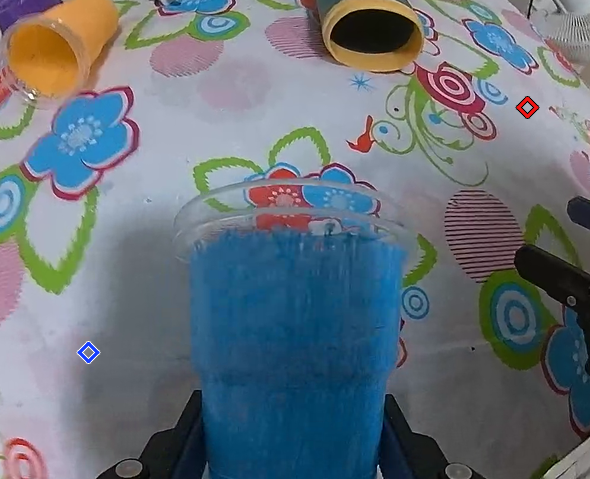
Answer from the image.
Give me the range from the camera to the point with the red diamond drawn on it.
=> 24.4cm or so.
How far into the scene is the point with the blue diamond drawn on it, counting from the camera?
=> 14.8cm, roughly.
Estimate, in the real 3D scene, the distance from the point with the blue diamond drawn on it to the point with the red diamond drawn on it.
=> Just about 34.8cm.
